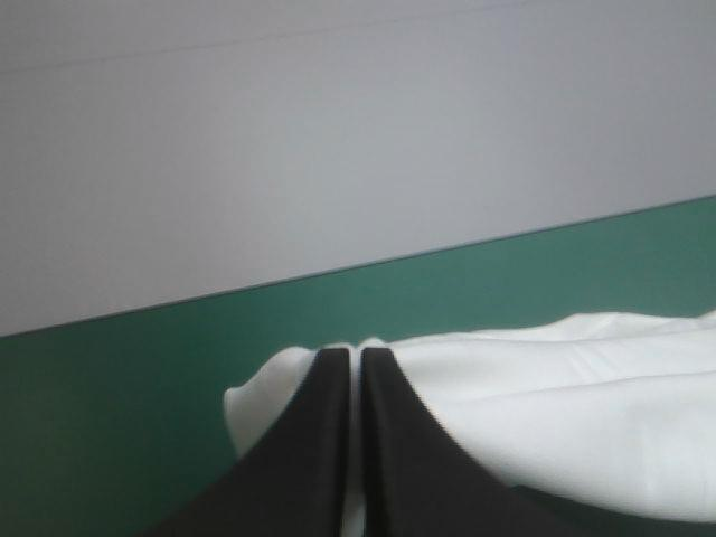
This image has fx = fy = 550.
### Depth of the point at column 563, row 119 from the viewer (centimetres)? Number only.
65.3

### Depth of the point at column 288, row 37 from the viewer (centimetres)? Number only.
74.6

### Depth of the point at column 93, row 346 from the viewer (centimetres)? Number only.
46.6

### Depth of the point at column 54, row 445 from the viewer (centimetres)? Number only.
41.4

### Depth of the point at column 561, row 220 from the viewer (centimetres)? Number only.
56.0

### Depth of the point at column 170, row 373 from the viewer (centimetres)? Number only.
45.2

